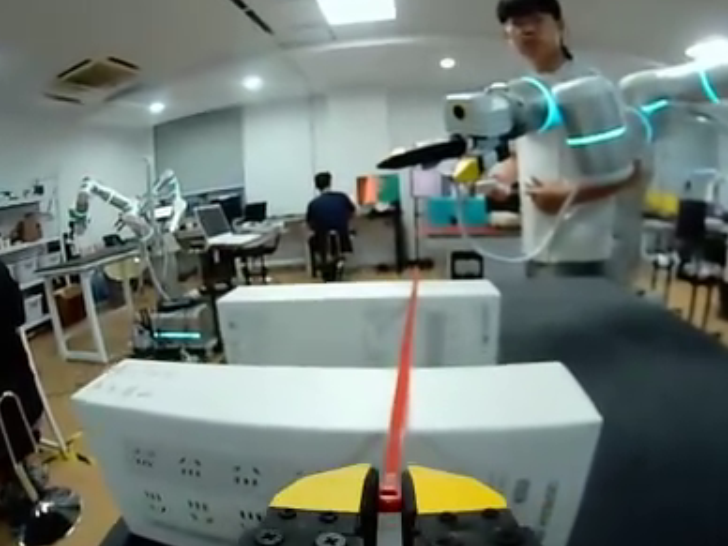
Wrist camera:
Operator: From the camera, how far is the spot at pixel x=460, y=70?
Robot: ~14.8 ft.
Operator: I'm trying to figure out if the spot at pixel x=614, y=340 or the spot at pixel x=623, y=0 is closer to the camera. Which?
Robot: The spot at pixel x=614, y=340.
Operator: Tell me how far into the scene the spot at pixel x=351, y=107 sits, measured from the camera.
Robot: ~17.1 ft.
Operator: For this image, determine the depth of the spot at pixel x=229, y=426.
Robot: ~0.5 ft.
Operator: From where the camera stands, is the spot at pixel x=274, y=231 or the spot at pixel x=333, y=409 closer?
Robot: The spot at pixel x=333, y=409.
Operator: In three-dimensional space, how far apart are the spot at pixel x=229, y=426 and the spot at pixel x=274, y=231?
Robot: ~8.9 ft.
